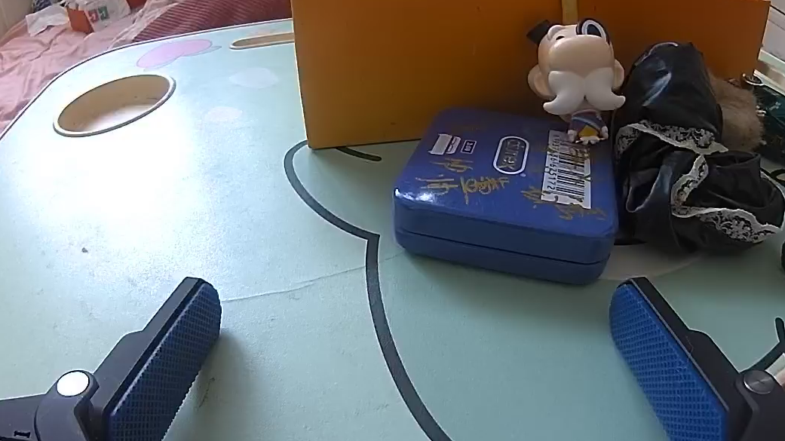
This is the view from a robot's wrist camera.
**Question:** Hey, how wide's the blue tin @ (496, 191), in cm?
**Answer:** I'd estimate 6.2 cm.

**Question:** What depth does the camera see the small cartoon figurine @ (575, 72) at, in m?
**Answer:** The depth is 0.137 m.

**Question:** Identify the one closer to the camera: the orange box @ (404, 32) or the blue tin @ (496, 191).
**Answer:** That would be the blue tin.

